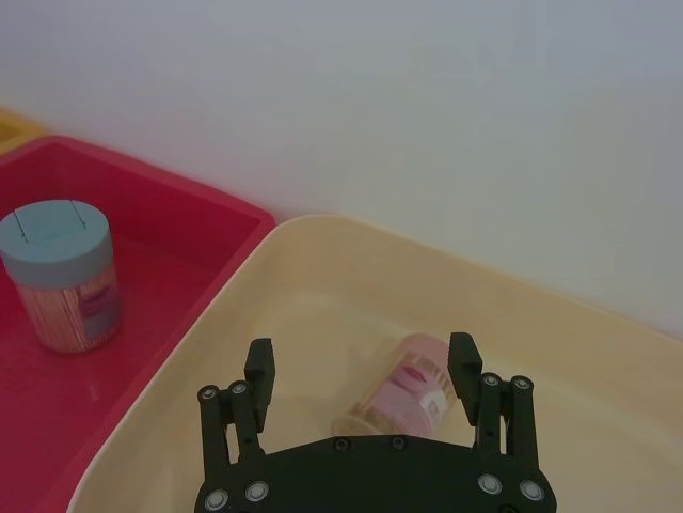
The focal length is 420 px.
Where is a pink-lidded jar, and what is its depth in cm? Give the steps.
Pixel: (409, 403)
Edges: (379, 380), (436, 429)
Apparent size = √((436 − 379)² + (429 − 380)²) = 75 px
Real size ≈ 4.1 cm
Depth = focal length × real size / apparent size = 420 × 4.1 / 75 = 23.0 cm
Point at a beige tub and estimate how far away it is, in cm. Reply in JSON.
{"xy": [335, 288], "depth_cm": 31.9}
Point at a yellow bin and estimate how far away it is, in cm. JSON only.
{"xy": [17, 130], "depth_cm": 29.3}
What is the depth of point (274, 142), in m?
0.281
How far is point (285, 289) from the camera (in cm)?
30.5
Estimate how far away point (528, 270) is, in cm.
27.5
